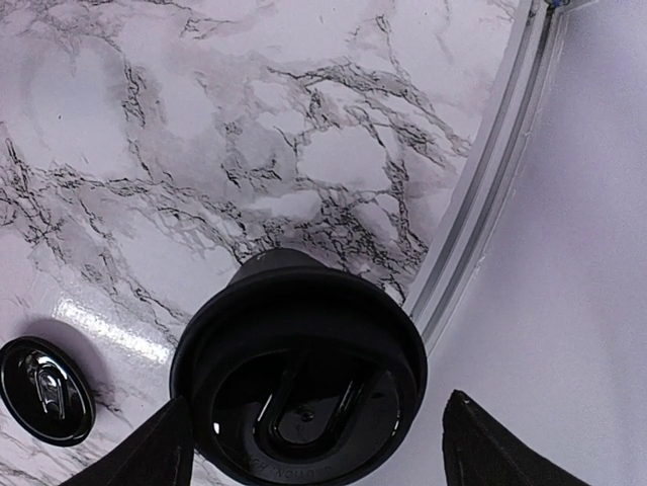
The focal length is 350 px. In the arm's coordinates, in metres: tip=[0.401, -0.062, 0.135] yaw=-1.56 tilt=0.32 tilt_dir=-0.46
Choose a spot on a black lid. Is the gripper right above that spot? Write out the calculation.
Black lid: at (43, 385)
Going straight down, the gripper lands at: (317, 410)
Offset right in the image: about -0.189 m
Offset up in the image: about -0.068 m (measured in the arm's xy plane; from this camera angle, the point appears above the landing spot)
Image right, in the arm's axes = (cos(yaw), sin(yaw)) = (cos(-1.56), sin(-1.56)) = (0.011, -1.000)
Image up, in the arm's axes = (-sin(yaw), cos(yaw)) = (1.000, 0.011)
Move = offset right * image right + offset up * image up = -0.189 * (0.011, -1.000) + (-0.068) * (1.000, 0.011) = (-0.070, 0.188) m
Target = tip + move = (0.401, -0.062) + (-0.070, 0.188) = (0.331, 0.126) m
Distance to move = sqrt((-0.070)^2 + 0.188^2) = 0.201 m
Lined up (within 0.02 m)? 0.201 >= 0.02, so no
